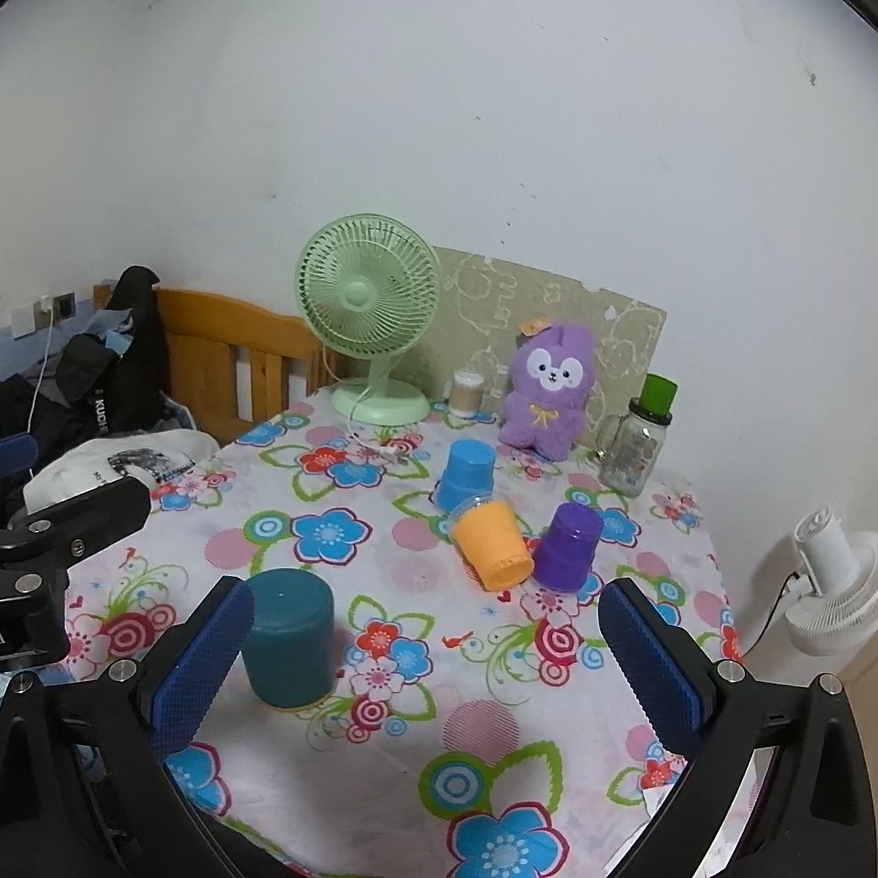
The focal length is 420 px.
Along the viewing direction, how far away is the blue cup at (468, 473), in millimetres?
The camera is 459mm from the blue cup at (468, 473).
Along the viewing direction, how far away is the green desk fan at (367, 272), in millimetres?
The camera is 520mm from the green desk fan at (367, 272).
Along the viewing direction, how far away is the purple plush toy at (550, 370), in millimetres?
The camera is 626mm from the purple plush toy at (550, 370).
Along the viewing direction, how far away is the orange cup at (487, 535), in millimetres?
The camera is 392mm from the orange cup at (487, 535).
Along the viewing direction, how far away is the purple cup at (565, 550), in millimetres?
The camera is 383mm from the purple cup at (565, 550).
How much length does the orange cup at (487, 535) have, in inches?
It comes to about 4in.
